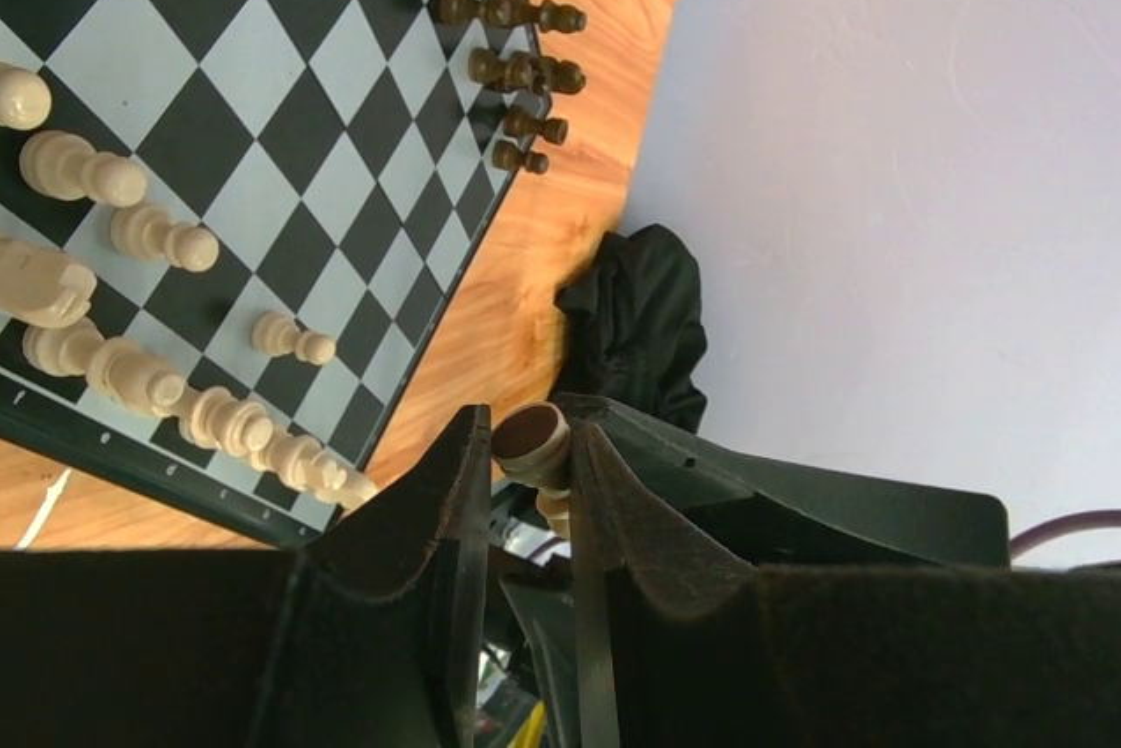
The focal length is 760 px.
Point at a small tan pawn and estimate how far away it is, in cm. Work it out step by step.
Location: (71, 175)
Edges: (21, 152), (144, 193)
Apparent size = sqrt((144 - 21)**2 + (193 - 152)**2) = 130 px
True size ~ 2.9 cm
Depth = focal length * true size / apparent size = 760 * 2.9 / 130 = 17.0 cm
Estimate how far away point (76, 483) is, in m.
0.23
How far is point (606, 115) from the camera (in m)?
0.58
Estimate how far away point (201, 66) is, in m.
0.21
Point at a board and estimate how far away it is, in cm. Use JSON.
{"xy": [241, 51], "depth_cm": 22.3}
